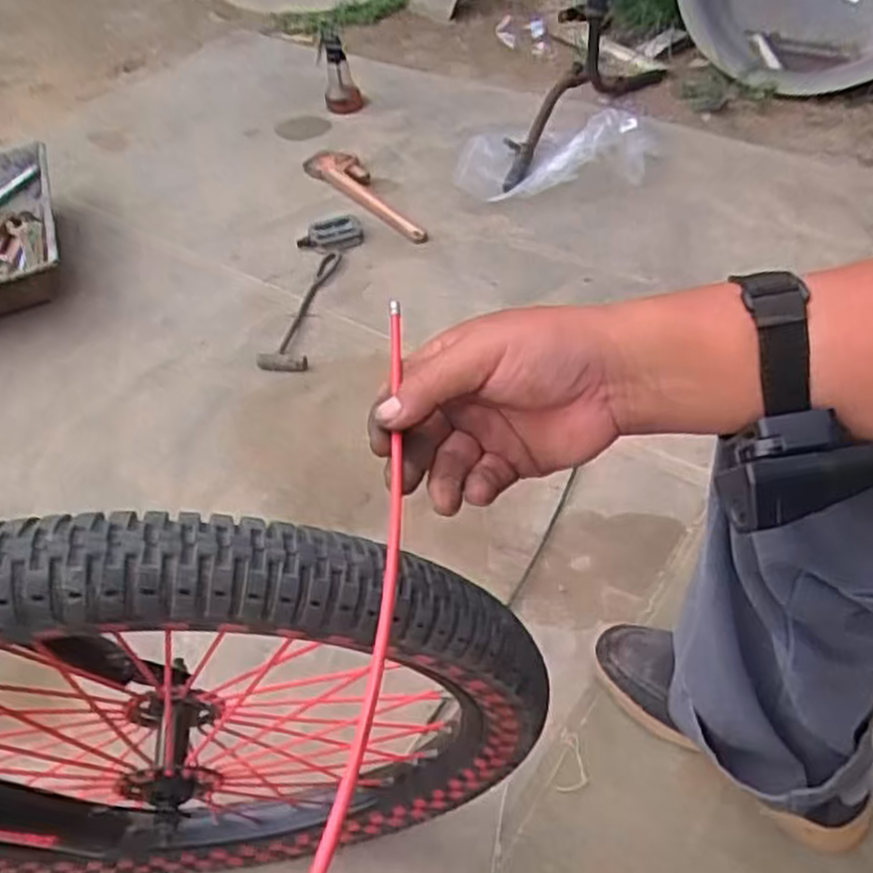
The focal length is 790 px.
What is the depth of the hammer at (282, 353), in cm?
130.0
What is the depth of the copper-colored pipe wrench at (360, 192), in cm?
155.0
